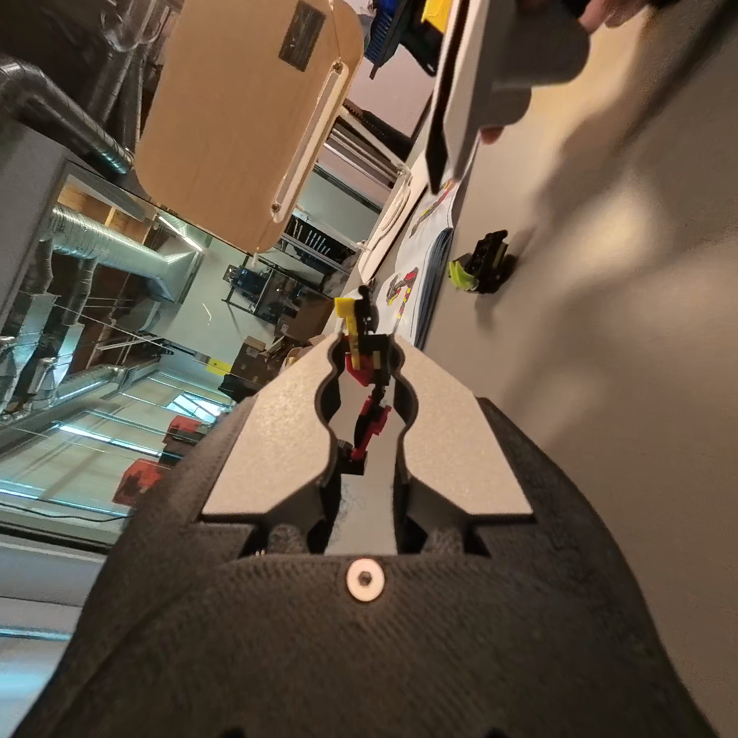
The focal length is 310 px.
If I'm looking through this camera, how far away is point <694, 405> in centimeters? Number only. 8.8
At what distance from the camera does point <612, 216> appear in centimeters? Number only. 13.9
quick check: point <208, 163> or point <322, 413> closer to cam? point <322, 413>
How far does point <683, 674> lie from the point of view of this shot in centimeters? Number only. 7.0
how far is it point <208, 163> to point <620, 528>
[centimeters] Number only. 58.5
